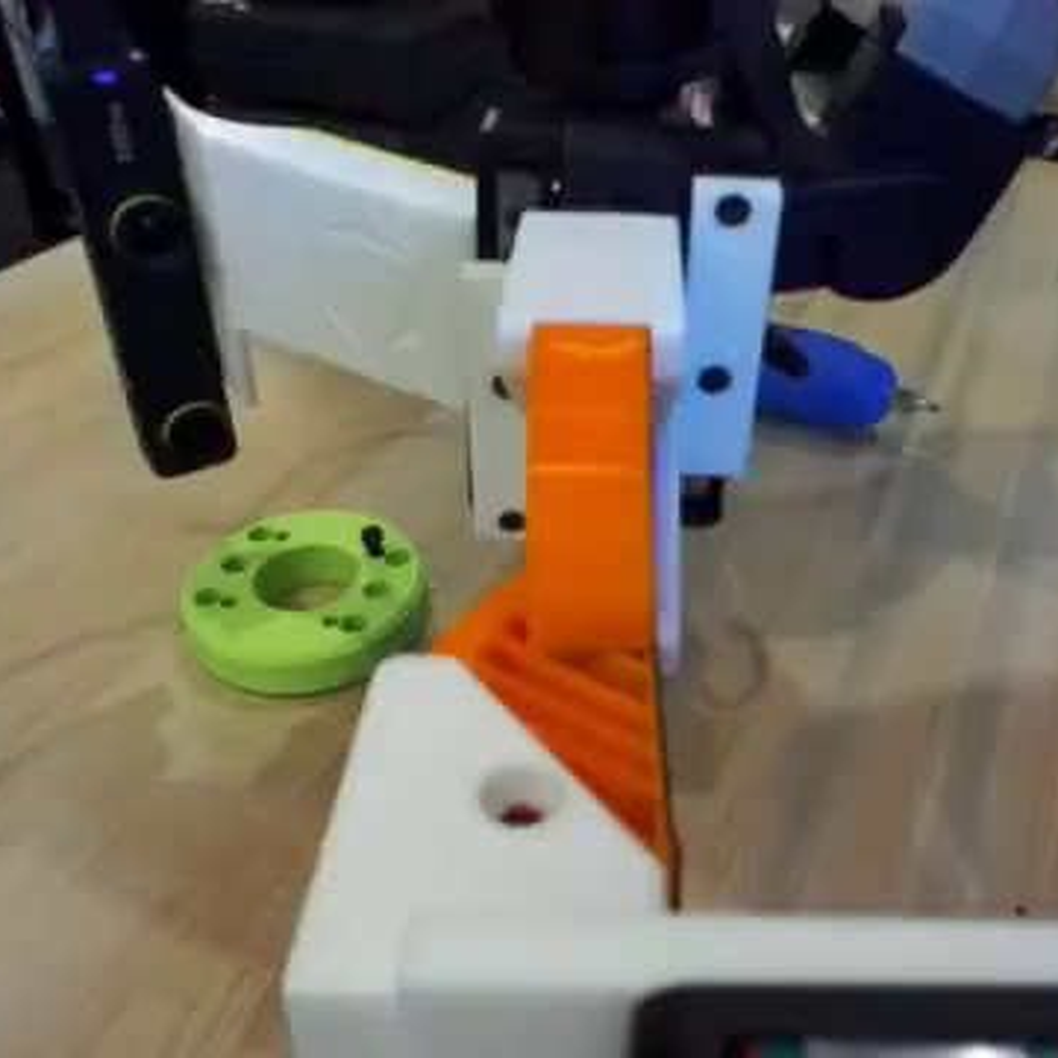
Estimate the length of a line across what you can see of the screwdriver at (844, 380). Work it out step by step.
Real size ≈ 4.5 cm
Edge pixels: (834, 433), (853, 340)
Size in pixels = √((853 − 834)² + (433 − 340)²) = 95 px
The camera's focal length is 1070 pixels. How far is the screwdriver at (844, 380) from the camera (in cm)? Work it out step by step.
Distance = focal length × real size / size in pixels = 1070 × 4.5 / 95 = 50.7 cm
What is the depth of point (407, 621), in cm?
39.8
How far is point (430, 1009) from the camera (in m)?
0.104
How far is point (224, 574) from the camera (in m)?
0.404
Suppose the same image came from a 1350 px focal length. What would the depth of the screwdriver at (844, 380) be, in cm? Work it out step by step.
Distance = focal length × real size / size in pixels = 1350 × 4.5 / 95 = 63.9 cm
